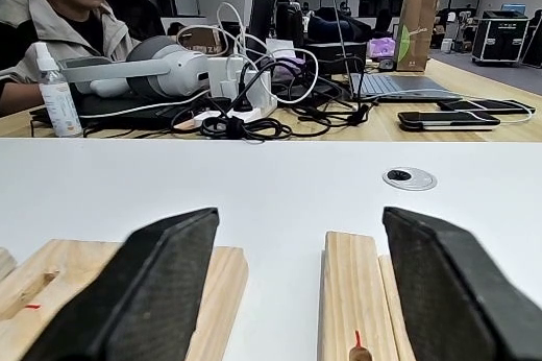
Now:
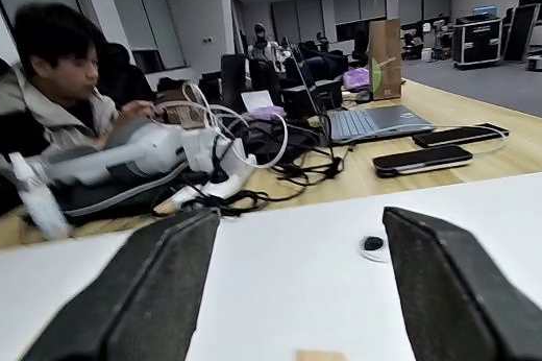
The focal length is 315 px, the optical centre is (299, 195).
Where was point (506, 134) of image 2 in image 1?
[532, 110]
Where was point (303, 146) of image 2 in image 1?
[327, 95]
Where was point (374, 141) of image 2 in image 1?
[398, 102]
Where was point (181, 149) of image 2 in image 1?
[205, 75]
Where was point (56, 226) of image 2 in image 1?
[71, 125]
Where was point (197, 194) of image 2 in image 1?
[221, 114]
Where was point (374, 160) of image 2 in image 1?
[399, 114]
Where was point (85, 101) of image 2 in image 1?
[98, 21]
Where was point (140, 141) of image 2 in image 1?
[164, 58]
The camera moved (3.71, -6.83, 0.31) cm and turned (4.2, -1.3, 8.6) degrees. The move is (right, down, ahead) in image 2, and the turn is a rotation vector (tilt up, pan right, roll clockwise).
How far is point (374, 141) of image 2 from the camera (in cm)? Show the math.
Match in image 1: (398, 102)
Lens distortion: small
With the camera's turn undone = (398, 102) rotated by (-4.2, 1.3, -8.6) degrees = (391, 112)
Disparity in y = 112 - 141 = -29 px
Pixels from centre = 112 - 195 = -83 px
Depth = (focal length × move down - pixels from centre × move ahead) / disparity = (315 × (-6.83) - (-83) × 0.31) / (-29) = (-2151.45 - (-25.73)) / (-29) = -2125.72 / (-29) = 73.3 cm
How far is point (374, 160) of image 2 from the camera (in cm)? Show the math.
Match in image 1: (399, 114)
Lens distortion: small
With the camera's turn undone = (399, 114) rotated by (-4.2, 1.3, -8.6) degrees = (394, 123)
Disparity in y = 123 - 160 = -37 px
Pixels from centre = 123 - 195 = -72 px
Depth = (focal length × move down - pixels from centre × move ahead) / disparity = (315 × (-6.83) - (-72) × 0.31) / (-37) = (-2151.45 - (-22.32)) / (-37) = -2129.13 / (-37) = 57.5 cm
